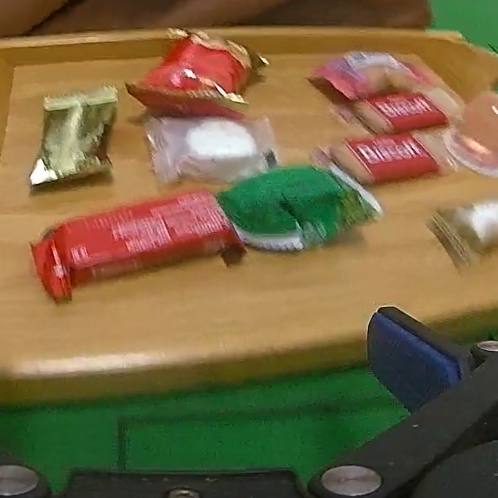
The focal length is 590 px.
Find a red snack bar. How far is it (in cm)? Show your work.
Pixel: (157, 232)
Opposite edges: (35, 266), (228, 221)
Size in the image = √((228 − 35)² + (266 − 221)²) = 198 px
Real size ≈ 7.9 cm
Depth = focal length × real size ÷ size in the image = 590 × 7.9 ÷ 198 = 23.5 cm
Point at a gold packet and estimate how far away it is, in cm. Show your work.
Pixel: (75, 119)
Opposite edges: (42, 133), (108, 139)
Size in the image = √((108 − 42)² + (139 − 133)²) = 66 px
Real size ≈ 3.3 cm
Depth = focal length × real size ÷ size in the image = 590 × 3.3 ÷ 66 = 29.5 cm
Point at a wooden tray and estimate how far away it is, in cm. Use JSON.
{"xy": [201, 320], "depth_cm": 21.6}
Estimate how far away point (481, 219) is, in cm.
24.4
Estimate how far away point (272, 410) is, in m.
0.195
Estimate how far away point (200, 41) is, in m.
0.320
